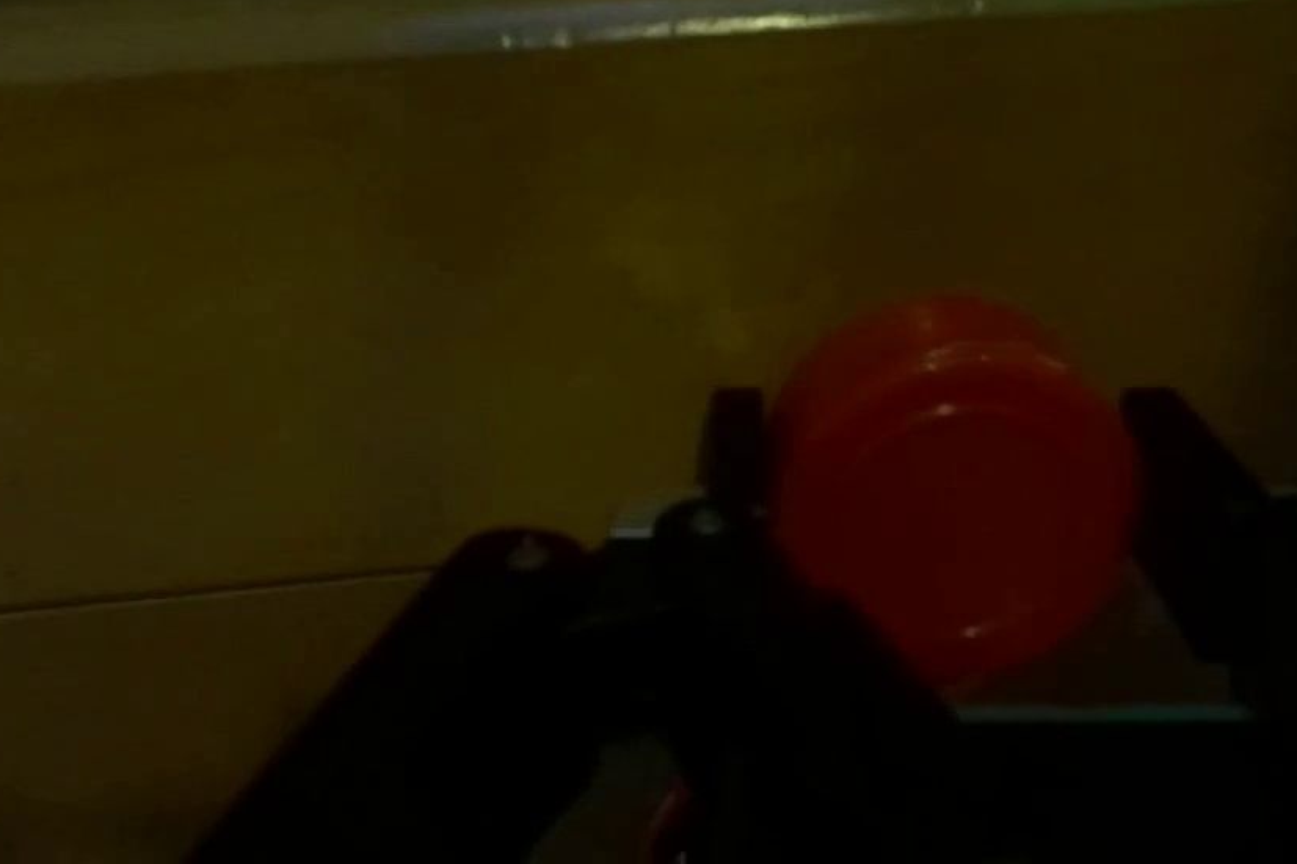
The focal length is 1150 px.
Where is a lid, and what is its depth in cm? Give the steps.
Position in the image: (959, 519)
Edges: (816, 348), (1087, 619)
Size in pixels = √((1087 − 816)² + (619 − 348)²) = 383 px
Actual size ≈ 5.3 cm
Depth = focal length × actual size ÷ size in pixels = 1150 × 5.3 ÷ 383 = 15.9 cm
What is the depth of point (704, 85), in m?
0.149
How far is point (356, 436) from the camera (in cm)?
16.7
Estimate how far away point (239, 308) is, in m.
0.156
